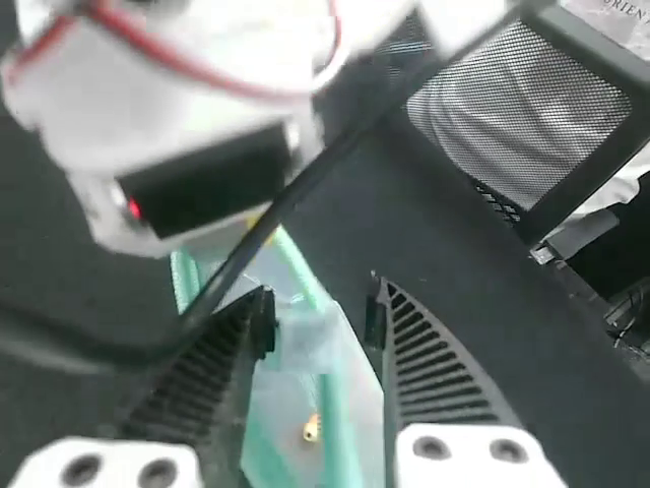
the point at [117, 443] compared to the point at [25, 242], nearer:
point at [117, 443]
